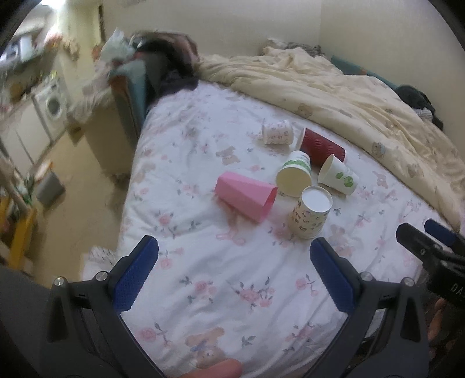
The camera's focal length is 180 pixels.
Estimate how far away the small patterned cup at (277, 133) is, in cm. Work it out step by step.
True size ≈ 6.0 cm
Edges: (277, 122), (277, 145)
Apparent size = 145 − 122 = 23 px
Depth = focal length × true size ÷ apparent size = 180 × 6.0 ÷ 23 = 47.0 cm
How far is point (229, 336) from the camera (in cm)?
16.8
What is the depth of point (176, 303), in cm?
19.4
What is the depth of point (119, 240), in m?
0.255
